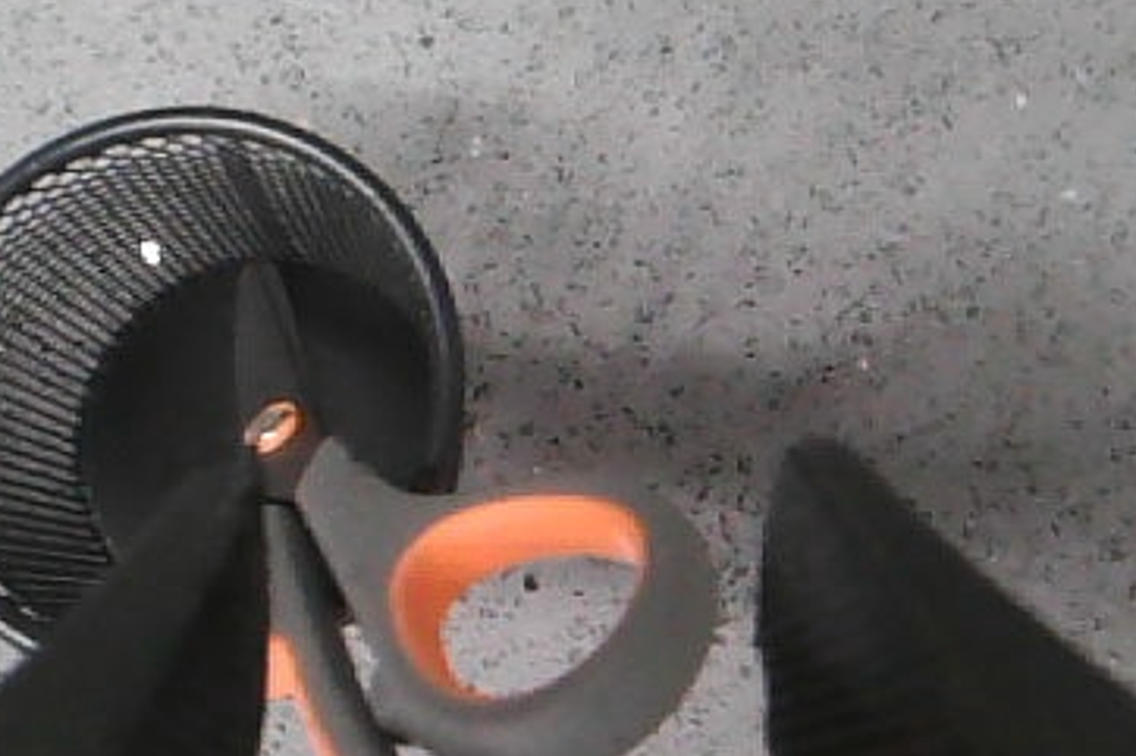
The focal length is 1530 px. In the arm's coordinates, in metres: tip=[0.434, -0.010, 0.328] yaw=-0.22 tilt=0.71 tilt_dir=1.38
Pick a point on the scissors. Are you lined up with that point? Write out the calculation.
Scissors: at (371, 553)
Going straight down, the gripper lands at: (553, 658)
Gap right in the image ≈ -0.023 m
Gap up in the image ≈ 0.009 m
Image right, in the arm's axes = (cos(yaw), sin(yaw)) = (cos(-0.22), sin(-0.22)) = (0.976, -0.218)
Image up, in the arm's axes = (-sin(yaw), cos(yaw)) = (0.218, 0.976)
Move = gap right * image right + gap up * image up = -0.023 * (0.976, -0.218) + 0.009 * (0.218, 0.976) = (-0.020, 0.014) m
Target = tip + move = (0.434, -0.010) + (-0.020, 0.014) = (0.414, 0.004) m
Length of the move = sqrt((-0.020)^2 + 0.014^2) = 0.024 m
Lined up (within 0.02 m)? 0.024 >= 0.02, so no
